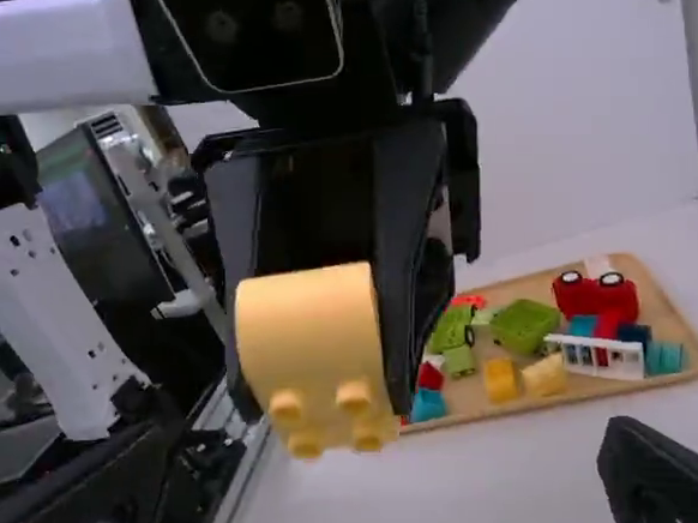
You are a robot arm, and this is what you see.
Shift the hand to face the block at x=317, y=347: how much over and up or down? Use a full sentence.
To aim the arm at the block at x=317, y=347, jog it 1.5cm left and 1.2cm up.
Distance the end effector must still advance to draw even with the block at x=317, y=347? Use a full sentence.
The axial distance from the jaws to the block at x=317, y=347 is 1.7cm.
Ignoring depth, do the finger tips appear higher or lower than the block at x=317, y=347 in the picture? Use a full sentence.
In the picture, the finger tips appear lower than the block at x=317, y=347.
